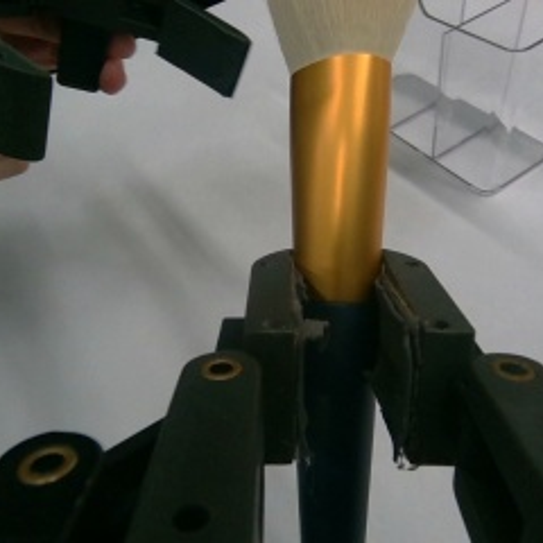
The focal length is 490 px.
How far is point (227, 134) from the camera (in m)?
0.35
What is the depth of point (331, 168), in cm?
8.1
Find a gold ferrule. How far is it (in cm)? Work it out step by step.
Pixel: (340, 84)
Edges: (340, 55), (340, 299)
Size in pixels = 299 - 55 = 244 px
Real size ≈ 4.0 cm
Distance = focal length × real size / size in pixels = 490 × 4.0 / 244 = 8.0 cm
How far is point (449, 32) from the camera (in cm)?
23.1
